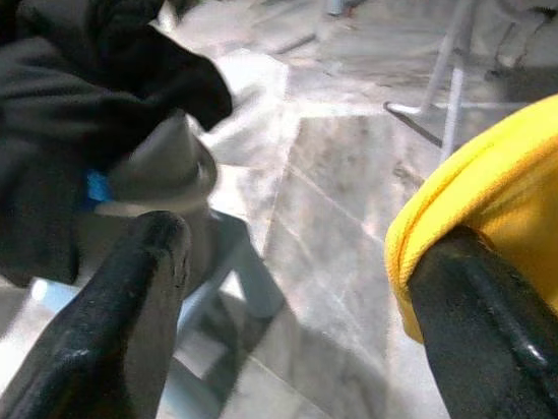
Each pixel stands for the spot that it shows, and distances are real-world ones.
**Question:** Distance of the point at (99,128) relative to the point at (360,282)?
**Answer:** It's about 656 mm.

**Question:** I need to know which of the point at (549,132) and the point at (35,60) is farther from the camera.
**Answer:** That would be the point at (35,60).

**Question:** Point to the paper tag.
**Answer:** I don't see any paper tag in this image.

